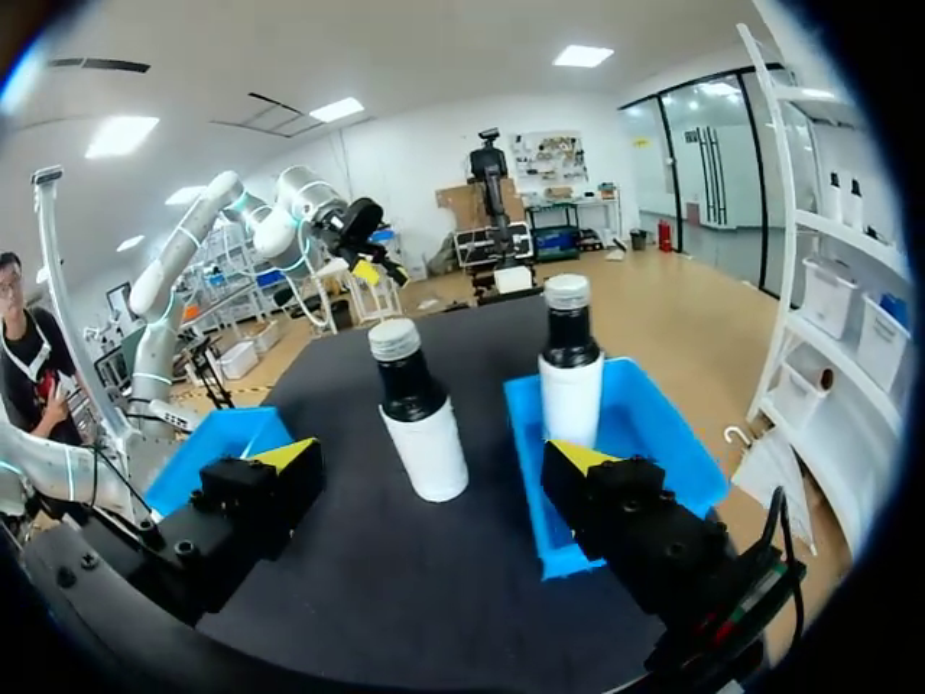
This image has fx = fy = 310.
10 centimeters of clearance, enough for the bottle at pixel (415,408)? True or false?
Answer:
True.
